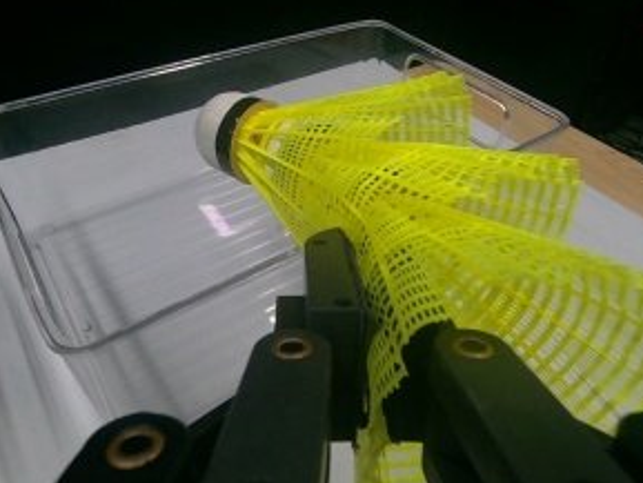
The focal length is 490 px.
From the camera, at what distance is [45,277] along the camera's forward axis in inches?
9.88

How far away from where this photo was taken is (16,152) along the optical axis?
0.799 feet

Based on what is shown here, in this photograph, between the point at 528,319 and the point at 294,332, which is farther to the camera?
the point at 528,319

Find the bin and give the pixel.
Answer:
(50, 294)

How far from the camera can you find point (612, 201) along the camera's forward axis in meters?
0.33

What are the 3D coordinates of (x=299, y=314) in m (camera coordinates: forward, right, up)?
(0.086, -0.004, -0.013)

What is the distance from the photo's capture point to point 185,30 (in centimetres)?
73.4

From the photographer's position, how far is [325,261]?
0.09 meters

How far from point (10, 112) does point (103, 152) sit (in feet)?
0.34

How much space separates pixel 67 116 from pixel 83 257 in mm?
75

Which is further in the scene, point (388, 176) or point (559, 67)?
point (559, 67)

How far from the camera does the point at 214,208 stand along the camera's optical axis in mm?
299

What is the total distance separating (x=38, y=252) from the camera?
0.26 meters

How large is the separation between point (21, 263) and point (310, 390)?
14.9 centimetres

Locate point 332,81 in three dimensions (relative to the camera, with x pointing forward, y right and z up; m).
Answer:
(0.359, 0.008, 0.119)

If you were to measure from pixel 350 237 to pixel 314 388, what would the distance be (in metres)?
0.05

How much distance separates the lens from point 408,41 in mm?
323

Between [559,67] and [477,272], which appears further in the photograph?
[559,67]
